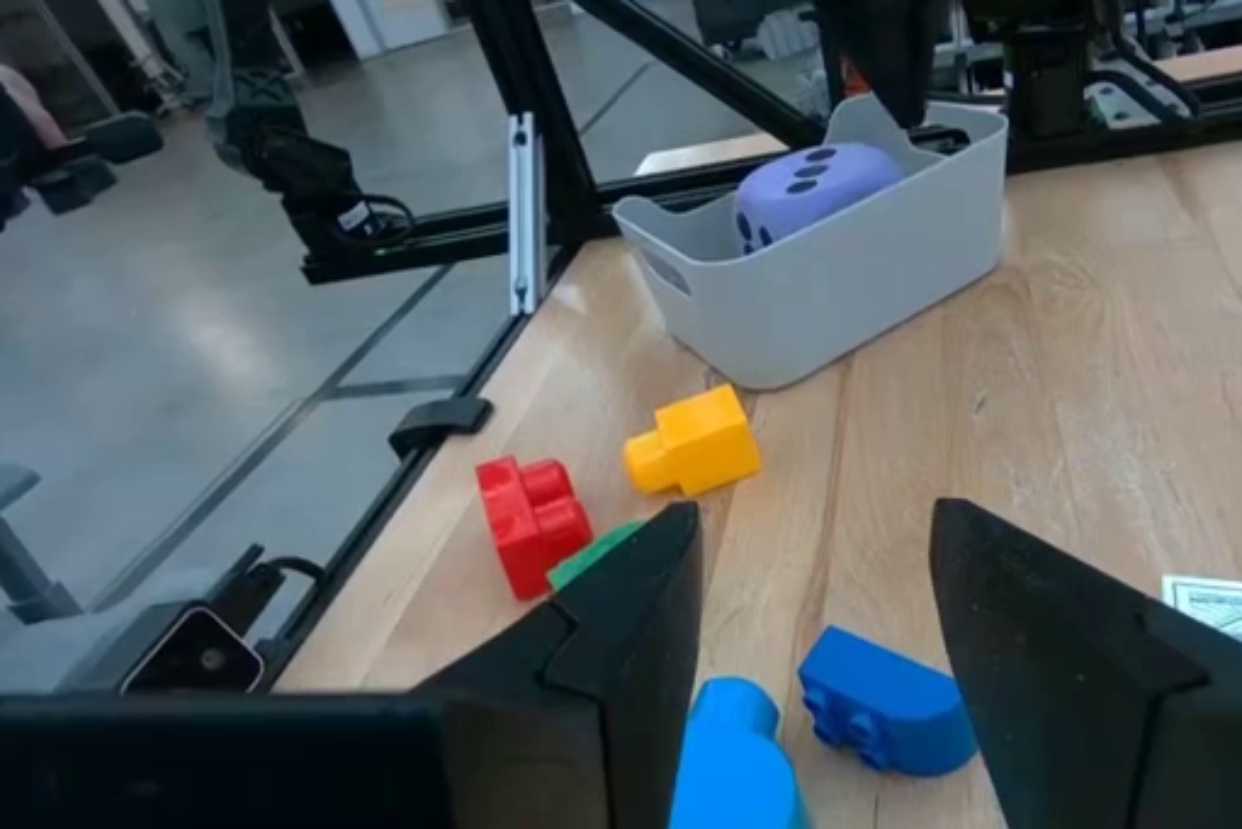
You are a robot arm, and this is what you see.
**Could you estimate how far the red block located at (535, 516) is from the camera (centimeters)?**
Approximately 32.8 cm

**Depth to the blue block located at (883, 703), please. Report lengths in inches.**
Approximately 8.7 in

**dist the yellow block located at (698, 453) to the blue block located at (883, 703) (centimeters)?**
Approximately 15.2 cm

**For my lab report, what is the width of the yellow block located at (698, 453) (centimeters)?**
Approximately 5.7 cm

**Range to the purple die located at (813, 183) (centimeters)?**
Approximately 39.3 cm

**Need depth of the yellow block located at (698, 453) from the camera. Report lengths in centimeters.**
Approximately 34.7 cm

